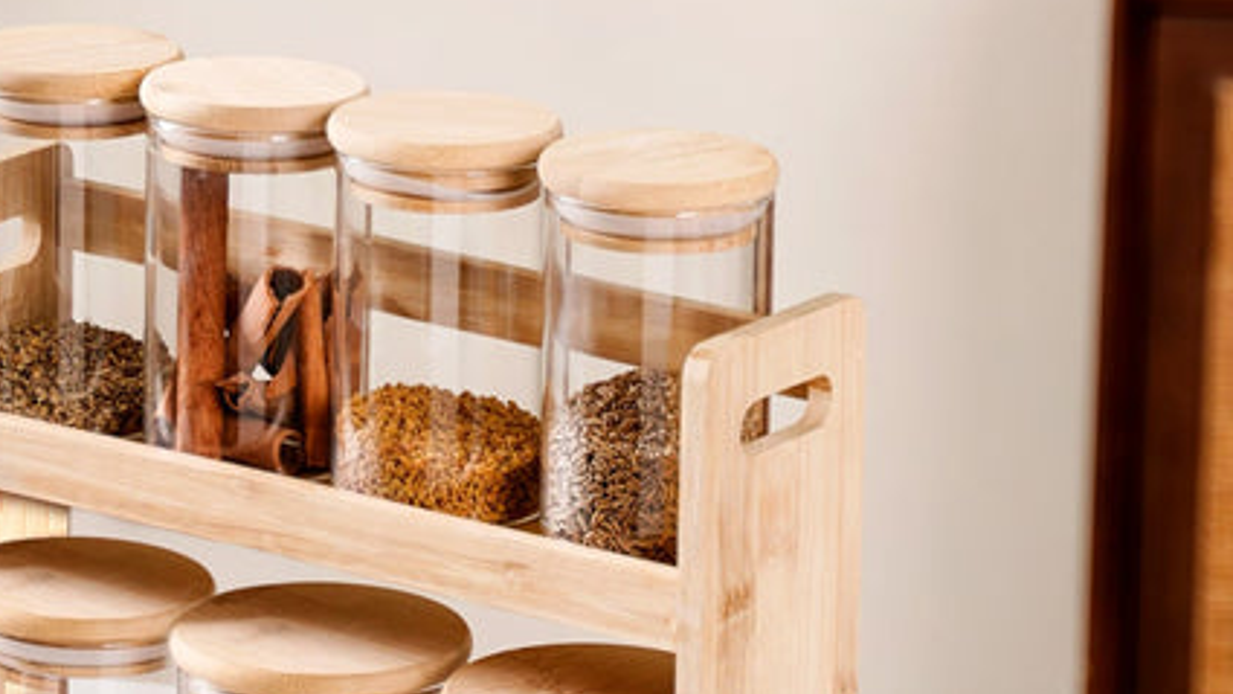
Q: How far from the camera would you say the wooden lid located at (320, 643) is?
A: 1.24 meters.
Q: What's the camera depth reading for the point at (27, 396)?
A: 1.30 meters.
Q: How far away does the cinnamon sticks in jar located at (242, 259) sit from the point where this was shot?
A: 1.26 meters.
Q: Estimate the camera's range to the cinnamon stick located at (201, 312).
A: 1.26 meters.
